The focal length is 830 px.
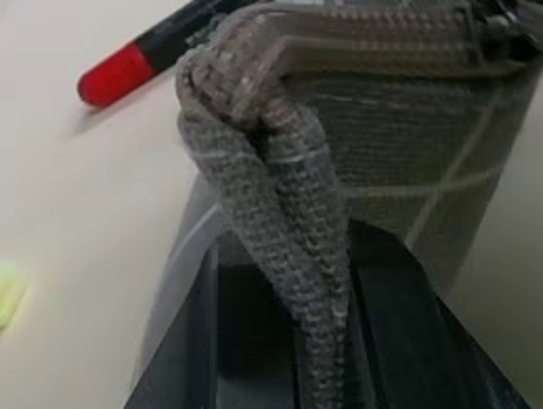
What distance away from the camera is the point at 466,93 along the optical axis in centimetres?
9.6

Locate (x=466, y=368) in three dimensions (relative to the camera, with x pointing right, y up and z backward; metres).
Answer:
(0.015, -0.013, -0.068)

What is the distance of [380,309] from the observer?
70 millimetres

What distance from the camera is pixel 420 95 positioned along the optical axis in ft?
0.31

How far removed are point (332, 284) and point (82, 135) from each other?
31.9 centimetres

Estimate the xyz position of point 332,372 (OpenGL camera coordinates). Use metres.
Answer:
(0.005, -0.014, -0.069)

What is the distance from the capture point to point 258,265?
7.4 centimetres

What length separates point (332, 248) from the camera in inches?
2.84

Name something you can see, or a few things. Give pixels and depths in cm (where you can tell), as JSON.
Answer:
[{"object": "marker", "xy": [200, 32]}, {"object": "pouch", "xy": [439, 114], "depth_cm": 9.7}]

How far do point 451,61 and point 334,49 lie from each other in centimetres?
1.6

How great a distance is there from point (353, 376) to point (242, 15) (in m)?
0.04

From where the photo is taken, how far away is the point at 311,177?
0.07 m

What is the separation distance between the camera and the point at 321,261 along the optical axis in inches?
2.83

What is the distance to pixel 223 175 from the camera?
0.07m
